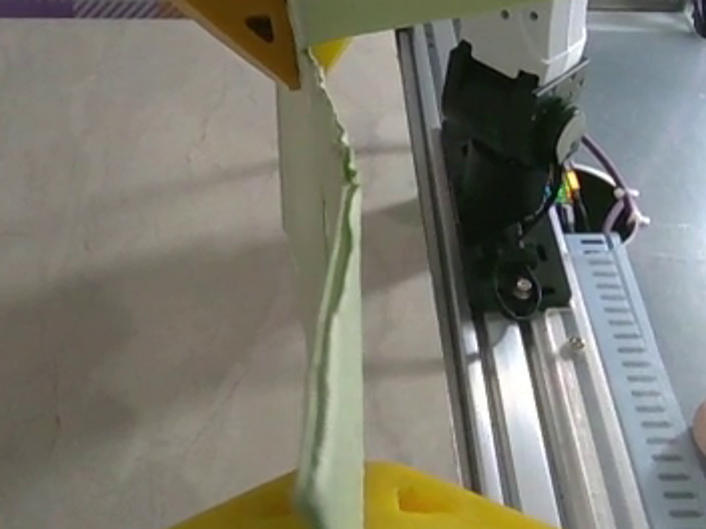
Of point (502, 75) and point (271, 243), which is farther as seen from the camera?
point (271, 243)

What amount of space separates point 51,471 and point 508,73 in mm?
354

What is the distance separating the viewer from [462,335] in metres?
0.528

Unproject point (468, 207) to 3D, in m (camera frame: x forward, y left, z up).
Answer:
(0.570, -0.083, 0.042)

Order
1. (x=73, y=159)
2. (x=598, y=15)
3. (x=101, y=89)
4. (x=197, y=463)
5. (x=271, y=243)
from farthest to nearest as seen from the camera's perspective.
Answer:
(x=598, y=15) > (x=101, y=89) > (x=73, y=159) > (x=271, y=243) > (x=197, y=463)

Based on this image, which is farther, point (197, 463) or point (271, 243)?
point (271, 243)

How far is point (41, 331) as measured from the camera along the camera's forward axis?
51.2 centimetres

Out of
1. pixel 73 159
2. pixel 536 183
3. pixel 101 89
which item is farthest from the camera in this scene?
pixel 101 89

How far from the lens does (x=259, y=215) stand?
0.592 meters

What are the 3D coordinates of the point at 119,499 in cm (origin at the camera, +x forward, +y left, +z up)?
(44.1, 12.9, -12.9)

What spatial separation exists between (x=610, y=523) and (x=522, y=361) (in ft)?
0.369

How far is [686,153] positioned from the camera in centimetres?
66.0

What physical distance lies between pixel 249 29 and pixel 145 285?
412 millimetres

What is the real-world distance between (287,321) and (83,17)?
1.608ft

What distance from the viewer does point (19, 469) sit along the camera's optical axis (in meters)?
0.450

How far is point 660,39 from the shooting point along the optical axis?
30.61 inches

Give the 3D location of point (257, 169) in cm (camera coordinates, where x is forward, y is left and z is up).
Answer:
(62.5, 7.6, 7.6)

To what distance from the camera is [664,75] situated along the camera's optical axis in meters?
0.734

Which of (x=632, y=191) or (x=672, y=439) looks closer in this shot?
(x=672, y=439)

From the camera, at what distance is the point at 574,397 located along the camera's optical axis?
499 mm

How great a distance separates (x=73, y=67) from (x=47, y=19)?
9.1cm

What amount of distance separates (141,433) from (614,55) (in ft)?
1.850

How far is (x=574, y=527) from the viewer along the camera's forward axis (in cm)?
44.5
